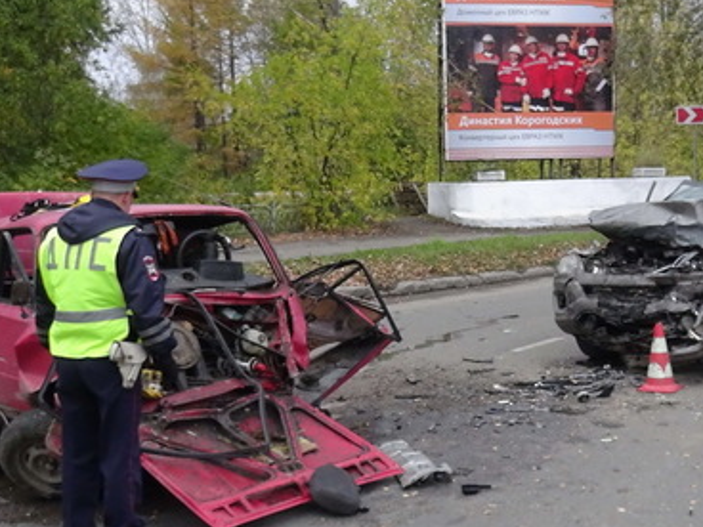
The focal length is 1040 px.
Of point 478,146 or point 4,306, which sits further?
point 478,146

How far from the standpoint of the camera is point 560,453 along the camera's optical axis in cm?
612

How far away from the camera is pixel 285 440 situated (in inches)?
220

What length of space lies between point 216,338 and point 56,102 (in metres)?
14.5

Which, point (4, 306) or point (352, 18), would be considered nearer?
point (4, 306)

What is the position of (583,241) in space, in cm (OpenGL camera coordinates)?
(448, 43, -1980)

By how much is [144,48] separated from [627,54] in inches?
1055

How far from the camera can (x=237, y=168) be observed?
39.2 m

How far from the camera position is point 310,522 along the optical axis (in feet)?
16.8

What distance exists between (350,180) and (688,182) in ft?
40.6

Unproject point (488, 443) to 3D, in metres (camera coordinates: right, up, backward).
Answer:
(0.85, -1.12, -6.39)

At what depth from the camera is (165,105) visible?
146 feet

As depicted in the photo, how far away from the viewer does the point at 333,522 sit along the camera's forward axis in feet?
16.7

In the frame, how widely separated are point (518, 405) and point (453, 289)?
798 cm

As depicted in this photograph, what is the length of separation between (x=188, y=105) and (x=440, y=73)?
19.3 meters

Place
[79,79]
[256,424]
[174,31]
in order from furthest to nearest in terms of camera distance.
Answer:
[174,31] > [79,79] > [256,424]

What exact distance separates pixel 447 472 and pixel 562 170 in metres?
24.7

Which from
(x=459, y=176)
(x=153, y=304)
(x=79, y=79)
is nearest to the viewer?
(x=153, y=304)

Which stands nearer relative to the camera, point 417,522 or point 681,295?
point 417,522

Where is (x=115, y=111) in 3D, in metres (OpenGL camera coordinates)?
(-4.53, 2.93, -20.51)

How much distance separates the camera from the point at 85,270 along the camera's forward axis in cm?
452

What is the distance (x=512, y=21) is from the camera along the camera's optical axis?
77.9ft

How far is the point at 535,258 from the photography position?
17.6 metres
